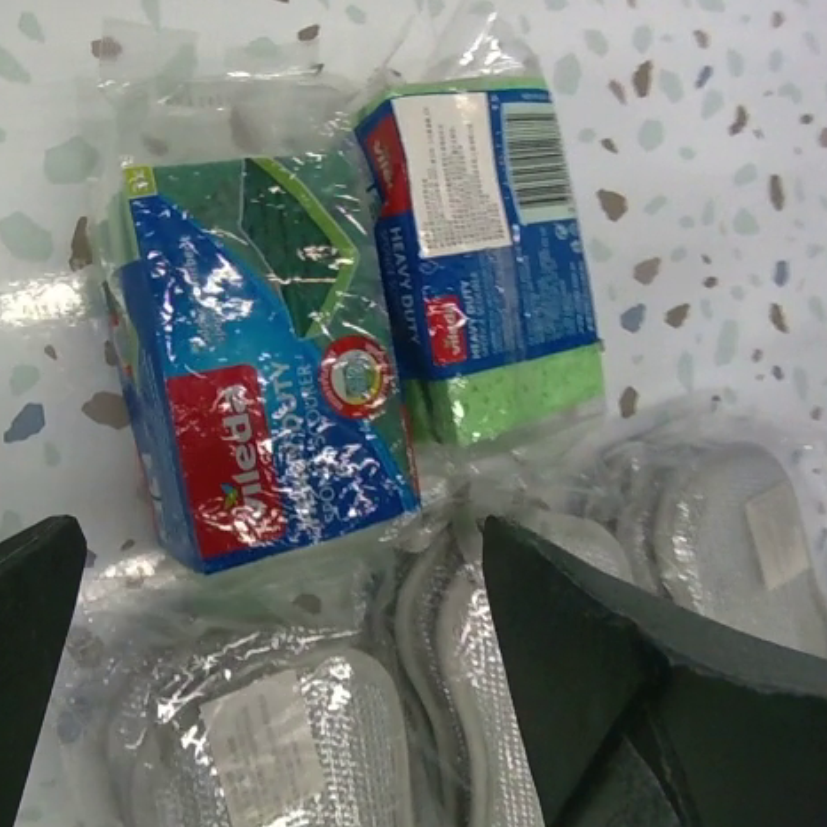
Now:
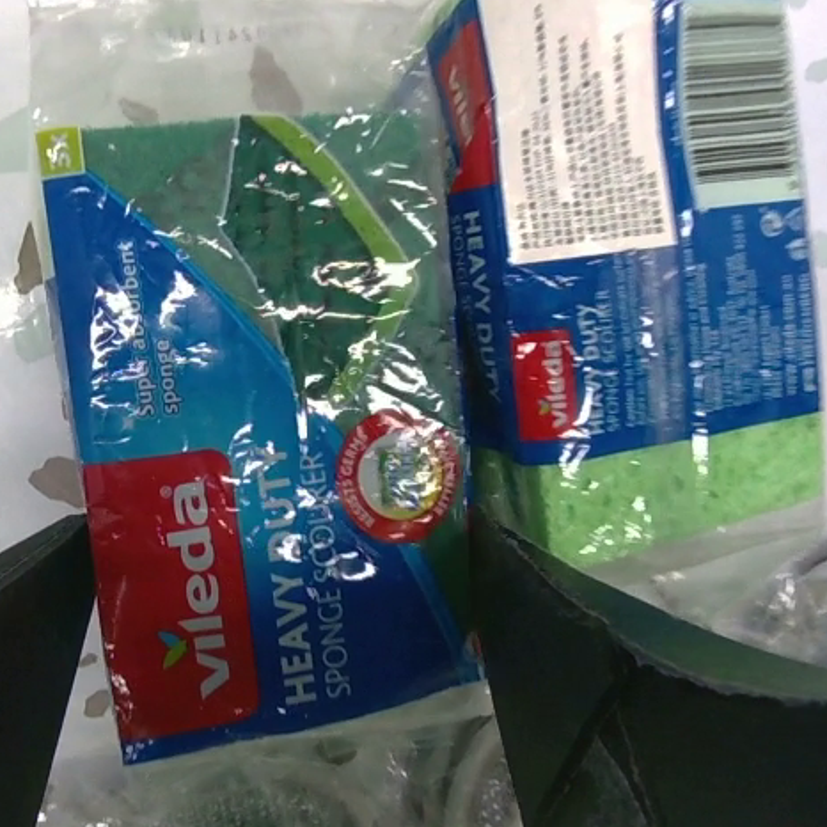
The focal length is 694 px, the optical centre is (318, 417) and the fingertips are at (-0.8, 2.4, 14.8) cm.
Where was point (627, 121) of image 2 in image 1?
[479, 173]
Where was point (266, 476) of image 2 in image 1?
[278, 380]
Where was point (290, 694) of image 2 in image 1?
[303, 521]
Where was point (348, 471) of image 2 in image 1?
[326, 375]
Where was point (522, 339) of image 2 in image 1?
[431, 303]
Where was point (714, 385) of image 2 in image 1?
[539, 328]
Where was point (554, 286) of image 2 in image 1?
[447, 270]
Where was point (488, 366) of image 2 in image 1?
[410, 321]
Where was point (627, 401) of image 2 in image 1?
[492, 338]
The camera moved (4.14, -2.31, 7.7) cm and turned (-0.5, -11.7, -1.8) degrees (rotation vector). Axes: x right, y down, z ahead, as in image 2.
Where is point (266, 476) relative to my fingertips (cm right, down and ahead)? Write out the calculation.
Same point in image 1: (278, 380)
Lens distortion: small
Corrected for the turn = (278, 380) rotated by (0.5, 11.7, 1.8) degrees = (422, 375)
Parallax in x = 422 − 266 = 156 px
Pixels from centre = 422 − 318 = 104 px
Depth = (focal length × move right − pixels from centre × move ahead) / parallax = (694 × 4.14 − 104 × 7.7) / 156 = (2873.16 − 800.8) / 156 = 2072.36 / 156 = 13.3 cm
Right of the camera = (x − centre x) × depth / focal length = (266 − 318) × 13.3 / 694 = -1.0 cm
Down from the camera = (y − centre y) × depth / focal length = (476 − 417) × 13.3 / 694 = 1.1 cm
From the fingertips = (right, down, depth) − fingertips = (-1.0, 1.1, 13.3) − (-0.8, 2.4, 14.8) = (-0.2, -1.3, -1.5) cm
Between the fingers? no
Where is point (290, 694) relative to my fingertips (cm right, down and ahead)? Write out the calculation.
Same point in image 1: (303, 521)
Lens distortion: small
Corrected for the turn = (303, 521) rotated by (0.5, 11.7, 1.8) degrees = (443, 518)
Parallax in y = 518 − 694 = -176 px
Pixels from centre = 518 − 417 = 101 px
Depth = (focal length × move down − pixels from centre × move ahead) / parallax = (694 × (-2.31) − 101 × 7.7) / (-176) = (-1603.14 − 777.7) / (-176) = -2380.84 / (-176) = 13.5 cm
Right of the camera = (x − centre x) × depth / focal length = (290 − 318) × 13.5 / 694 = -0.5 cm
Down from the camera = (y − centre y) × depth / focal length = (694 − 417) × 13.5 / 694 = 5.4 cm
From the fingertips = (right, down, depth) − fingertips = (-0.5, 5.4, 13.5) − (-0.8, 2.4, 14.8) = (0.3, 3.0, -1.3) cm
Between the fingers? maybe
